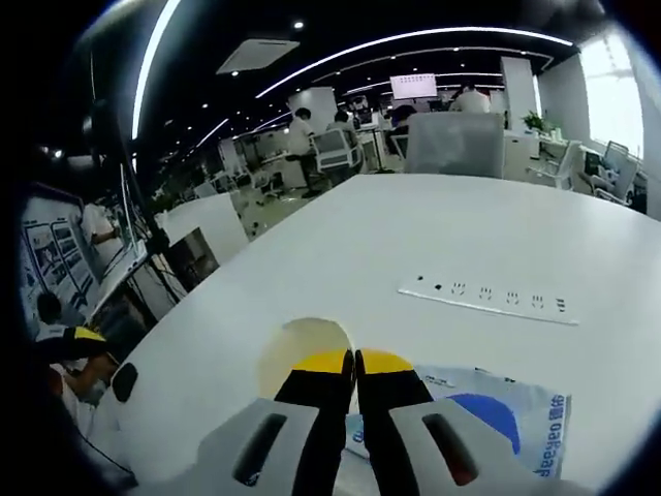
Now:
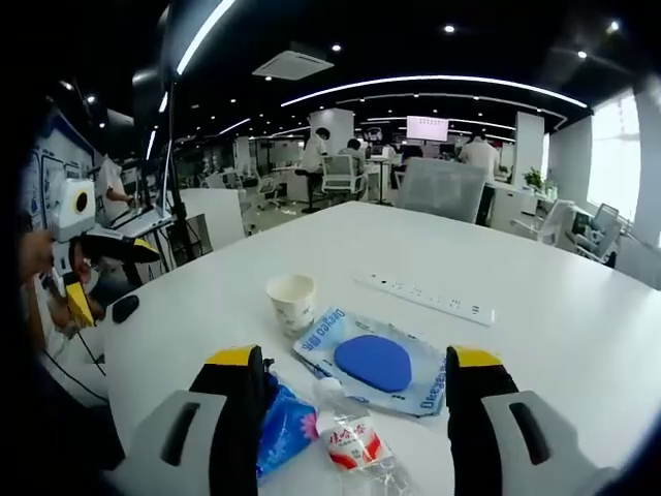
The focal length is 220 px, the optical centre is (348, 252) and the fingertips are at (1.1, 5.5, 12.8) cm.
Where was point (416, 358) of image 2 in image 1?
[521, 411]
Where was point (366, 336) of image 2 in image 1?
[449, 398]
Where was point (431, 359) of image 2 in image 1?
[538, 406]
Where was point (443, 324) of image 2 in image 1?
[533, 339]
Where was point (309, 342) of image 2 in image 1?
[361, 430]
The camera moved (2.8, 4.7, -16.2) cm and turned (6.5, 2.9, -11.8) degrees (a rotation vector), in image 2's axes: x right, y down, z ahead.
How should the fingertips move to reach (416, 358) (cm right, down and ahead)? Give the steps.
In image 1: (521, 411)
Lens distortion: too large to triangulate
Estimated depth ~ 26.5 cm
Right of the camera ~ 9.4 cm
Down from the camera ~ 14.5 cm
Offset = (right, down, depth) - fingertips = (9.4, 14.5, 26.5) - (1.1, 5.5, 12.8) = (8.3, 9.0, 13.7) cm
Between the fingers? no
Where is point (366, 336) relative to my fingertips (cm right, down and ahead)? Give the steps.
In image 1: (449, 398)
Lens distortion: too large to triangulate
Estimated depth ~ 30.5 cm
Right of the camera ~ 2.6 cm
Down from the camera ~ 12.4 cm
Offset = (right, down, depth) - fingertips = (2.6, 12.4, 30.5) - (1.1, 5.5, 12.8) = (1.5, 6.9, 17.7) cm
Between the fingers? no
